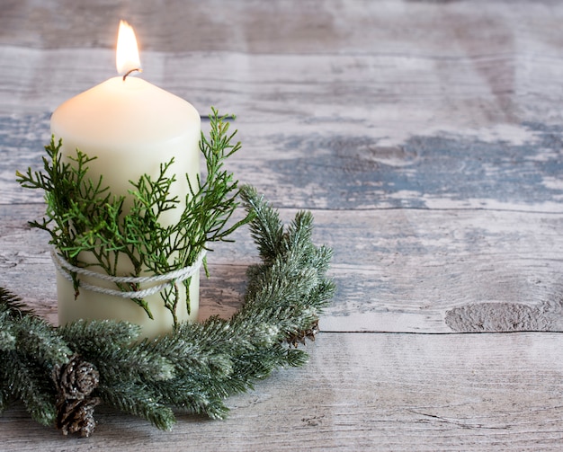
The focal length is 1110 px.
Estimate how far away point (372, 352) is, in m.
0.60
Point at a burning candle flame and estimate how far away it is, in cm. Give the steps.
Location: (127, 49)
Opposite edges: (124, 21), (127, 74)
Size in pixels = sqrt((127 - 124)^2 + (74 - 21)^2) = 53 px
Real size ≈ 2.6 cm
Distance from the camera = focal length * real size / size in pixels = 1110 * 2.6 / 53 = 54.5 cm
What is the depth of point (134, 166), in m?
0.52
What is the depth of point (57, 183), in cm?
51.5
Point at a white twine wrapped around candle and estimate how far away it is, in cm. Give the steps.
Location: (143, 293)
Opposite edges: (58, 271), (197, 271)
Size in pixels = 197 - 58 = 139 px
Real size ≈ 6.8 cm
Distance from the camera = focal length * real size / size in pixels = 1110 * 6.8 / 139 = 54.3 cm
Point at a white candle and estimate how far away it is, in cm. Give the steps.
Location: (120, 159)
Opposite edges: (128, 319), (131, 76)
Size in pixels = sqrt((131 - 128)^2 + (319 - 76)^2) = 243 px
Real size ≈ 11.5 cm
Distance from the camera = focal length * real size / size in pixels = 1110 * 11.5 / 243 = 52.5 cm
